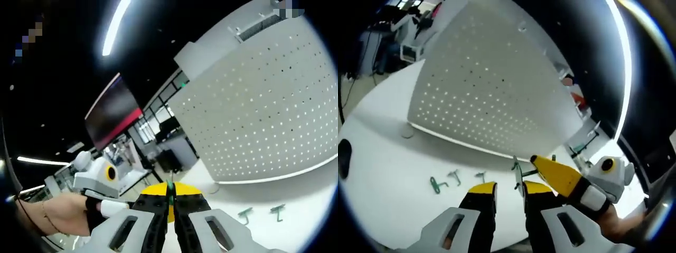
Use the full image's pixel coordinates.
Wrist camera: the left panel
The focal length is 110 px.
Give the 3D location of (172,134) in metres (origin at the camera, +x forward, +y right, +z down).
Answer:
(2.985, 0.049, 0.111)

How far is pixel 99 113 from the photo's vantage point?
2.344 ft

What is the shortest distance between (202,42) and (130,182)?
10.272ft

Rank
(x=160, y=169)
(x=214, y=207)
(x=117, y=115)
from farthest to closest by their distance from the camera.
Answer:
(x=160, y=169)
(x=117, y=115)
(x=214, y=207)

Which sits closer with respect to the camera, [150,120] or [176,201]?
[176,201]

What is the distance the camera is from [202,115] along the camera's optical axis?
0.306 m

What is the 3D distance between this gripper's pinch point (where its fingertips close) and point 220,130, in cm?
21.0

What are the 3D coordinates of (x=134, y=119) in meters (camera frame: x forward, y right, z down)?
(0.634, -0.216, -0.066)

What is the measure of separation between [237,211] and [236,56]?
0.391 metres

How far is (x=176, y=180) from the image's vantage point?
232.1cm

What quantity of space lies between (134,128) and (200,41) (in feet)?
16.501

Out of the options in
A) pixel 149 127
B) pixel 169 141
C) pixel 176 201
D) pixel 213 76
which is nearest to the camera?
pixel 176 201

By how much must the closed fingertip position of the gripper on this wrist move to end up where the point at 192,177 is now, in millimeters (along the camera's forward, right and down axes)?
(421, 102, 196)

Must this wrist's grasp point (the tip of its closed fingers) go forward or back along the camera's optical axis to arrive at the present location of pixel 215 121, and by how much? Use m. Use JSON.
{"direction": "forward", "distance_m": 0.159}

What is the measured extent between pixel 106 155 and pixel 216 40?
5996 millimetres

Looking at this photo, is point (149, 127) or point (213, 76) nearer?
point (213, 76)

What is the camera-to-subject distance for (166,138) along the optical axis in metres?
2.979

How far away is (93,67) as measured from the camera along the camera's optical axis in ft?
5.323

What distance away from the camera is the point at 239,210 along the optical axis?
0.693ft

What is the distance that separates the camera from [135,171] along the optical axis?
0.881 m

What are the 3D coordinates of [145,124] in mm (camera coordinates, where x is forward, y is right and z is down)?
(5755, -1309, -307)

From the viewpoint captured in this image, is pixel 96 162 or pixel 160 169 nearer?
pixel 96 162

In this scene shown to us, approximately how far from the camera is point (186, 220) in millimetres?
48

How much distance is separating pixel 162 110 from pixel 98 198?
5050mm

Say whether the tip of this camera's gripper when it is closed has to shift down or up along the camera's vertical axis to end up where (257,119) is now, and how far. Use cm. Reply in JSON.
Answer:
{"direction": "up", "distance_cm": 8.1}

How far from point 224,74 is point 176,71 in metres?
3.926

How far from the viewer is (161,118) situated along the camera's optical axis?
5310mm
